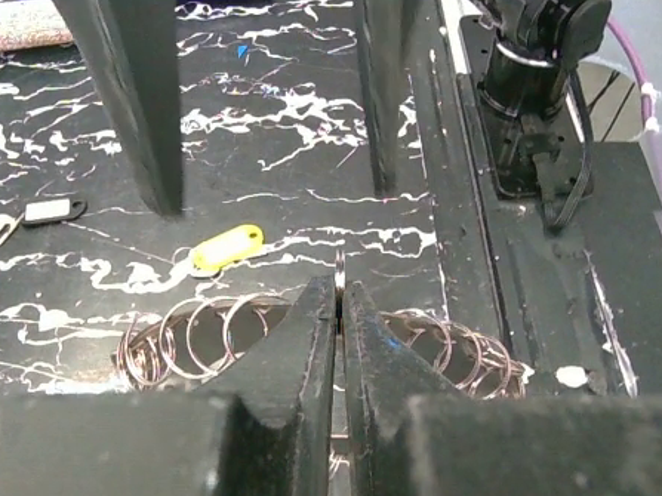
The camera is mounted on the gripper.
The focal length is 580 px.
Report the depth value at the point at (508,258).
A) 0.392 m
B) 0.743 m
Answer: A)
How much extra depth does the point at (252,265) have over the point at (539,12)?
A) 0.053 m
B) 0.095 m
Answer: A)
For this image, determine the depth of the point at (331,104).
A) 0.468 m
B) 0.219 m
Answer: A)
